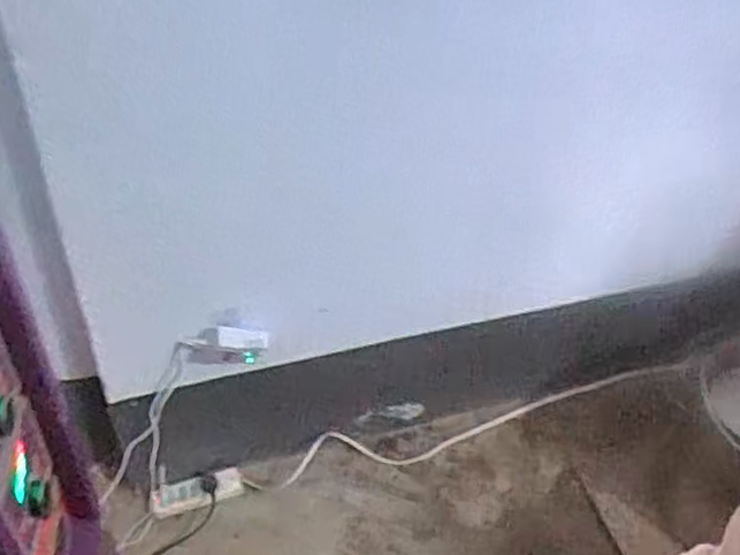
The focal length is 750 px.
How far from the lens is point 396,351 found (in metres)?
1.657

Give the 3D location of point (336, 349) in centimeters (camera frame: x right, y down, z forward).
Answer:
(-6.5, 14.1, 147.1)

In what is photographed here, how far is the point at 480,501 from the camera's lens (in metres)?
1.652

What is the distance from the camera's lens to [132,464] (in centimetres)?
154.1

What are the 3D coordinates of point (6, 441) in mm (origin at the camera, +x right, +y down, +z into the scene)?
(-256, 116, 529)

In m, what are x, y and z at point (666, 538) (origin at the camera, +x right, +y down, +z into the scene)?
(0.651, 0.572, 1.656)

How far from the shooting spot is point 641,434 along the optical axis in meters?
1.762

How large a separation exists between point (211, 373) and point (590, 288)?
807mm

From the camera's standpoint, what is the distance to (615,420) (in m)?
1.782

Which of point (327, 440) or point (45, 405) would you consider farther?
point (327, 440)

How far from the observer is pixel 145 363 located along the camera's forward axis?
4.472 ft

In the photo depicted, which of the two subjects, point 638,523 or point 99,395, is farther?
point 638,523

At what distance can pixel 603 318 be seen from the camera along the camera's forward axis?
163.9 cm

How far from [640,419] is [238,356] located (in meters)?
0.983

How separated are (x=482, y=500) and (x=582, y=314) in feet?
1.513

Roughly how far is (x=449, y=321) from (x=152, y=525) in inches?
28.63

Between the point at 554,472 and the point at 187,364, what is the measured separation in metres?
0.878

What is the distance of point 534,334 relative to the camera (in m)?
1.646

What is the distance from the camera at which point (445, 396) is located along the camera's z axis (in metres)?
1.741

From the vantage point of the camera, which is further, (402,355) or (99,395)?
(402,355)

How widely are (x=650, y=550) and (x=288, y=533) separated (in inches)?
31.18
